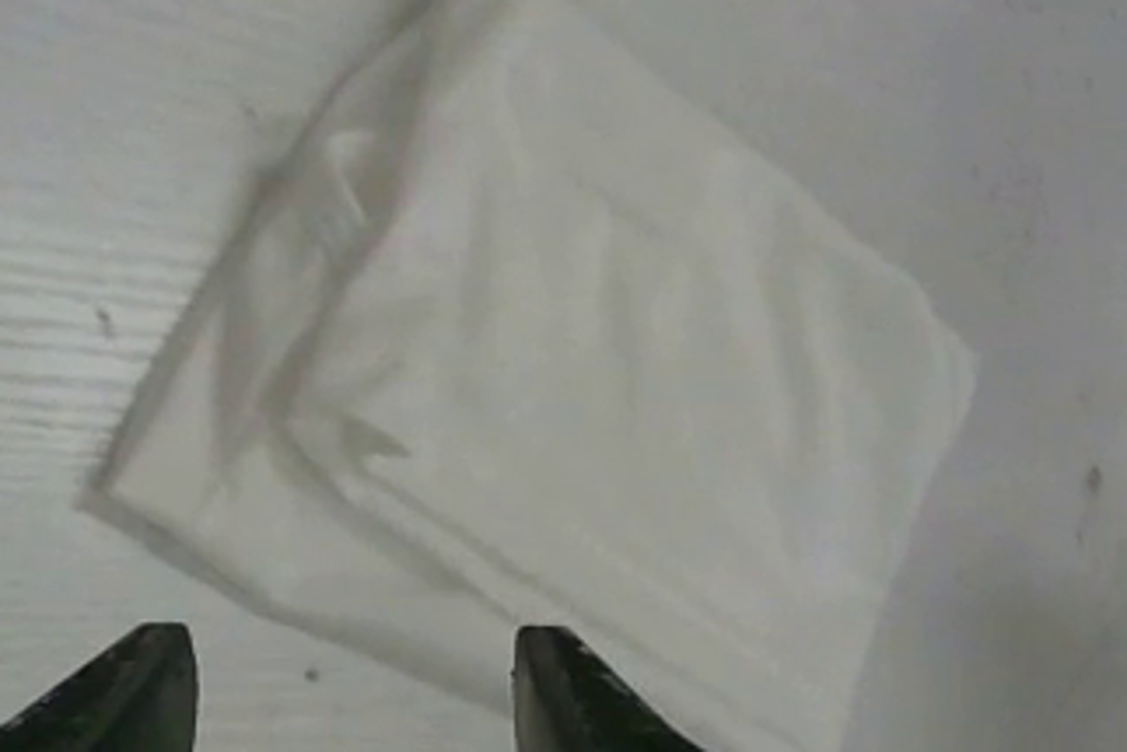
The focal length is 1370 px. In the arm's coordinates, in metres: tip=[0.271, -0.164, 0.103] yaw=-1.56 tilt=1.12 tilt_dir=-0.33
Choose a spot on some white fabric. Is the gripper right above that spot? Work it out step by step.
White fabric: pixel (537, 355)
Where the gripper would land: (51, 671)
Gap right in the image ≈ 0.102 m
Gap up in the image ≈ 0.066 m
Image right, in the arm's axes = (cos(yaw), sin(yaw)) = (cos(-1.56), sin(-1.56)) = (0.011, -1.000)
Image up, in the arm's axes = (-sin(yaw), cos(yaw)) = (1.000, 0.011)
Move = gap right · image right + gap up · image up = 0.102 · (0.011, -1.000) + 0.066 · (1.000, 0.011) = (0.067, -0.101) m
Target = tip + move = (0.271, -0.164) + (0.067, -0.101) = (0.338, -0.265) m
Length of the move = √(0.067² + (-0.101)²) = 0.121 m
Lined up (within 0.02 m)? 0.121 ≥ 0.02, so no
